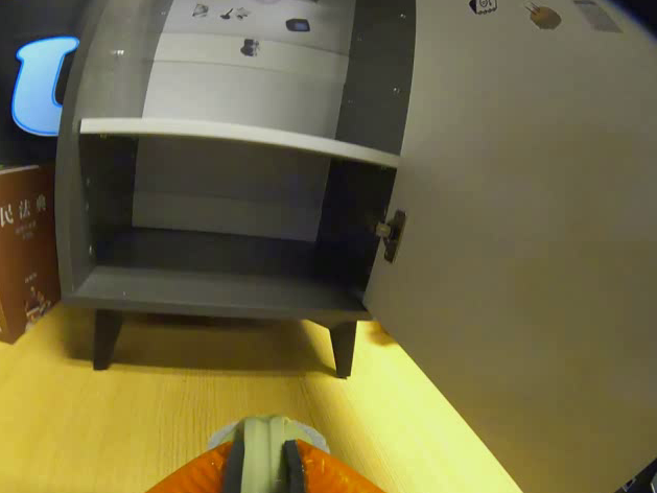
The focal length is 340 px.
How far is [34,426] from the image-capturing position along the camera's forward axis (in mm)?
191

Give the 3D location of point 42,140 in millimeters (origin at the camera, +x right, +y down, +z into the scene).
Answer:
(-600, -300, 501)

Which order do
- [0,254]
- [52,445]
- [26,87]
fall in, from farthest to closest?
[26,87], [0,254], [52,445]

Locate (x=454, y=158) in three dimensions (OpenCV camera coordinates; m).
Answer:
(0.118, -0.093, 0.284)

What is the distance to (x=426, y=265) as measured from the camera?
30.4cm

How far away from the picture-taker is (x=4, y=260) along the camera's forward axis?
28.1 cm

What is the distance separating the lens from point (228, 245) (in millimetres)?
500

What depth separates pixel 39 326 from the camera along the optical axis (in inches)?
13.53

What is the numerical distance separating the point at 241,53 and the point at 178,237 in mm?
405

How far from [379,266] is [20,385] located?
0.463m

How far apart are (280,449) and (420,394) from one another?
37.4cm

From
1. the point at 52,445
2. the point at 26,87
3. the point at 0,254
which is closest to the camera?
the point at 52,445

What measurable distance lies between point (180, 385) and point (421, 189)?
0.367m

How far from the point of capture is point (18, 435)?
16.9 cm

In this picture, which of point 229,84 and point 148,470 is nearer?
point 148,470

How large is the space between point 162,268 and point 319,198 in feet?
1.056

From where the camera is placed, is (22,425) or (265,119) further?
(265,119)

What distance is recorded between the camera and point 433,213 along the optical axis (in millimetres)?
306

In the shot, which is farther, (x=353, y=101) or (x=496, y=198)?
(x=353, y=101)

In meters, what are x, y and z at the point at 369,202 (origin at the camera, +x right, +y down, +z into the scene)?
(0.055, -0.067, 0.437)

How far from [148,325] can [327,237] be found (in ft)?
1.088

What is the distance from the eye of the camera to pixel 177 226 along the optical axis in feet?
1.756

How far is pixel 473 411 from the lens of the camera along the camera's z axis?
0.211 m
